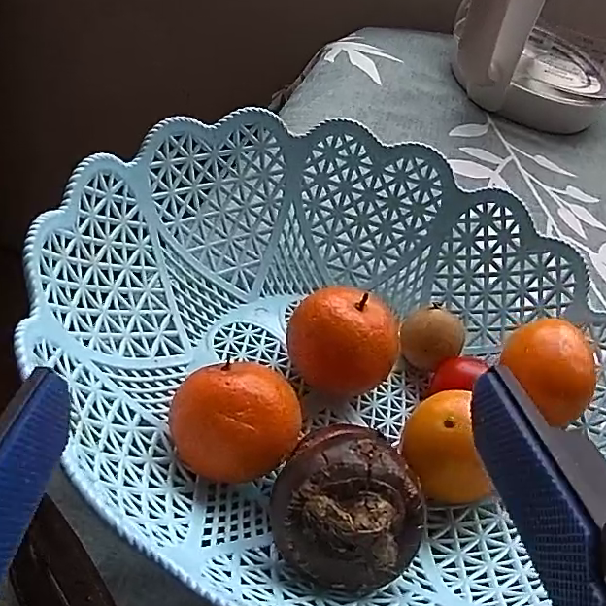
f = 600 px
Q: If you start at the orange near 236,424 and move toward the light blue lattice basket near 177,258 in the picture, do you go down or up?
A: Up.
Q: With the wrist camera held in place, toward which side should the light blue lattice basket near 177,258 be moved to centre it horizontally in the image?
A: Right.
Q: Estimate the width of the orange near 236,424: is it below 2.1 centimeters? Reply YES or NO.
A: NO.
